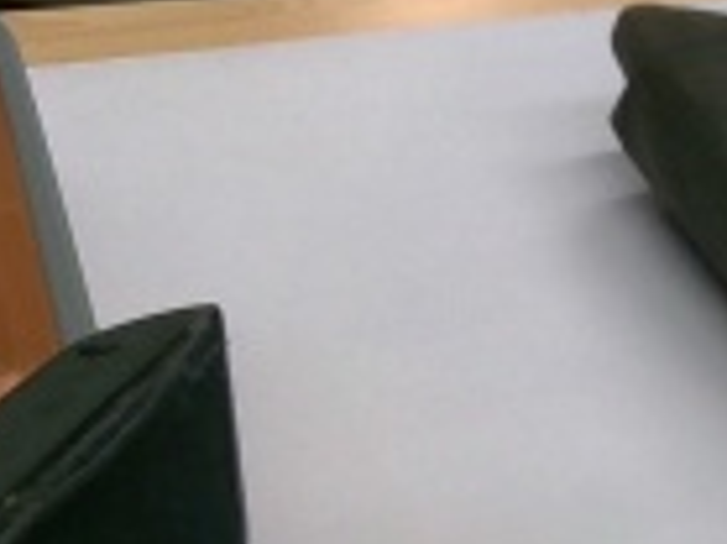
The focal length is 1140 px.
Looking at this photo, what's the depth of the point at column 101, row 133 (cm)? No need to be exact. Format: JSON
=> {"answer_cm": 38}
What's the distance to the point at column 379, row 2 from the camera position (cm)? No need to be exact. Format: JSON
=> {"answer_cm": 52}
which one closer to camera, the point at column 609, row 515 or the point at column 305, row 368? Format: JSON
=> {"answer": "point at column 609, row 515"}
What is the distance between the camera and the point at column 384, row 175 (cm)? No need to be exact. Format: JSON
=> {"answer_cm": 36}
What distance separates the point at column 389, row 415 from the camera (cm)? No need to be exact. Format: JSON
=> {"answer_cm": 28}
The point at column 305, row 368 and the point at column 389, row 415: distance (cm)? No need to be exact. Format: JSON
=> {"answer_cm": 3}
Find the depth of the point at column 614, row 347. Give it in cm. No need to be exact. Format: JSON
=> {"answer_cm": 29}
